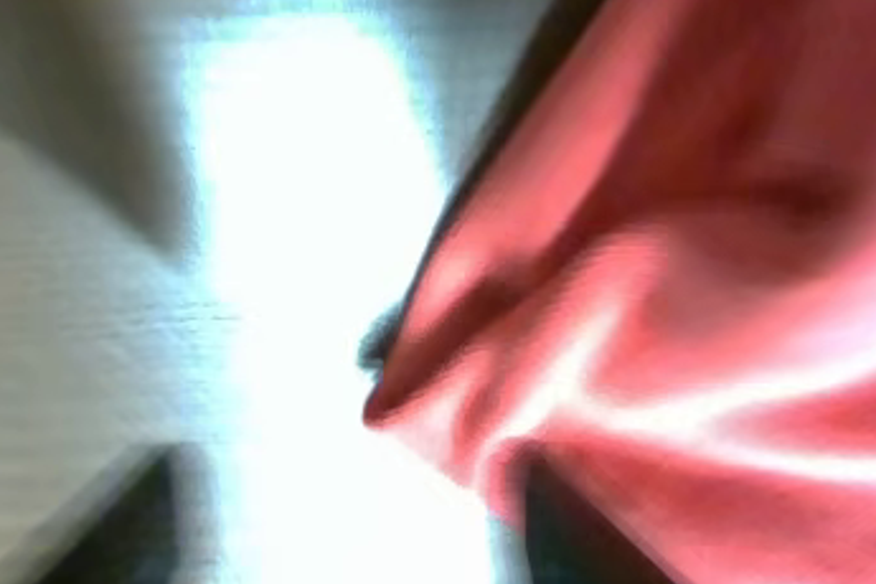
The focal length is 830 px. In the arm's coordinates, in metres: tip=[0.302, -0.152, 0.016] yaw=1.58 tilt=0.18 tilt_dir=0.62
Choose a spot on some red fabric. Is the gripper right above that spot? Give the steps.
Red fabric: pixel (785, 300)
Spot straight below the gripper: (323, 315)
Gap right in the picture ~ 0.057 m
Gap up in the picture ~ 0.013 m
Picture right, in the arm's axes = (cos(yaw), sin(yaw)) = (cos(1.58), sin(1.58)) = (-0.009, 1.000)
Picture up, in the arm's axes = (-sin(yaw), cos(yaw)) = (-1.000, -0.009)
Move = gap right * picture right + gap up * picture up = 0.057 * (-0.009, 1.000) + 0.013 * (-1.000, -0.009) = (-0.014, 0.057) m
Goal = tip + move = (0.302, -0.152) + (-0.014, 0.057) = (0.288, -0.095) m
Length of the move = sqrt((-0.014)**2 + 0.057**2) = 0.059 m
Lined up (within 0.02 m)? 0.059 >= 0.02, so no
